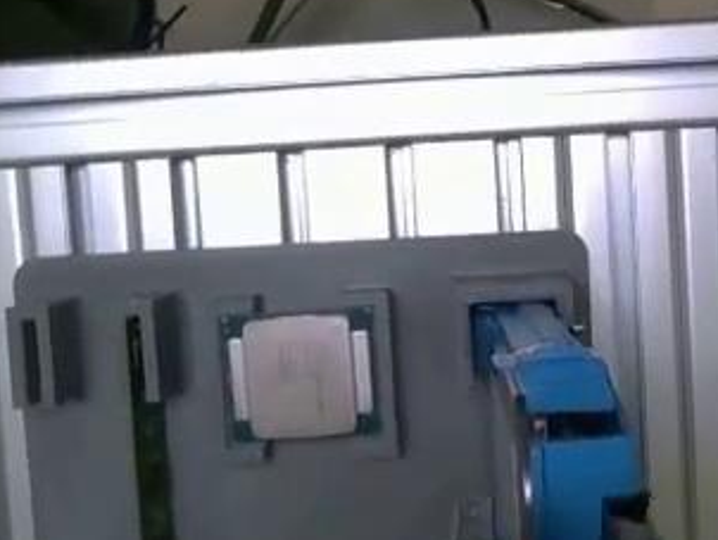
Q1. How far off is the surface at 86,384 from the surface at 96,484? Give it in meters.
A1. 0.037 m

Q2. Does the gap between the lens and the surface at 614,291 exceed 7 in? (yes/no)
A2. yes

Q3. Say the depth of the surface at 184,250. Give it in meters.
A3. 0.348 m

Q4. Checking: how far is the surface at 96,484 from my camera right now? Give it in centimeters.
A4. 35.3 cm

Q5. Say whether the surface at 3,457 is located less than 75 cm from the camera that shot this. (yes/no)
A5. yes

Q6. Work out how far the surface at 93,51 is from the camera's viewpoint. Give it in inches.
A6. 45.3 in

